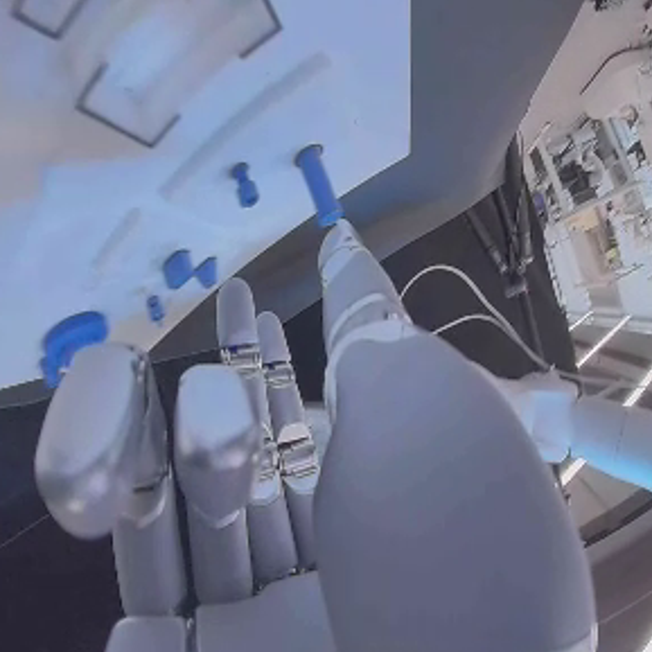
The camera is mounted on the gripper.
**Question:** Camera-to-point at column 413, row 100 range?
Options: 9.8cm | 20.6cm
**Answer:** 20.6cm

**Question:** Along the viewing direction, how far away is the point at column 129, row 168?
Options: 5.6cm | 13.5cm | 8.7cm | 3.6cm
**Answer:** 13.5cm

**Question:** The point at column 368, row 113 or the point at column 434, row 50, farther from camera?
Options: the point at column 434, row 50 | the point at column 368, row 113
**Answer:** the point at column 368, row 113

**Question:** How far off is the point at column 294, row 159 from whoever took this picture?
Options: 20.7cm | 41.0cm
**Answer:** 20.7cm

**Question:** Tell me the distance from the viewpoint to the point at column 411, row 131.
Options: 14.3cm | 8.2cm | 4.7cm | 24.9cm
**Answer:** 24.9cm

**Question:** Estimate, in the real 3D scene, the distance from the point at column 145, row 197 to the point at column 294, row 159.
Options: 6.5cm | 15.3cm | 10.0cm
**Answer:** 10.0cm

